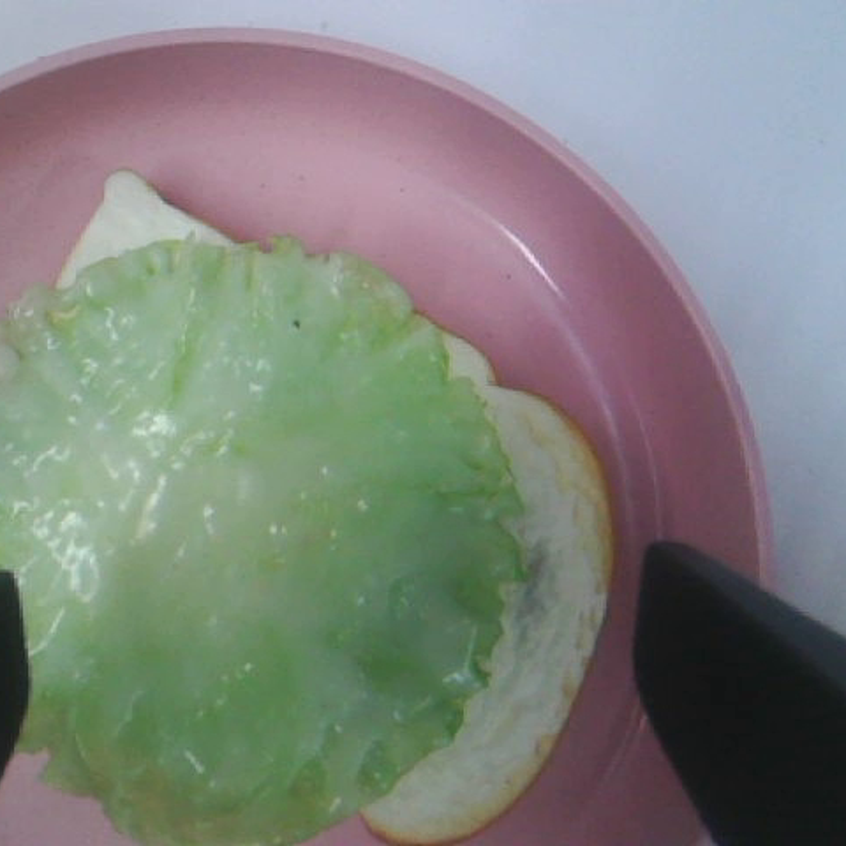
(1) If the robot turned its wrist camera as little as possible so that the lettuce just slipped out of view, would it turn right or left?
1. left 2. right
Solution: 2.
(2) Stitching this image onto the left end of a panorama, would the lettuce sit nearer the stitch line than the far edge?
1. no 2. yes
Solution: 1.
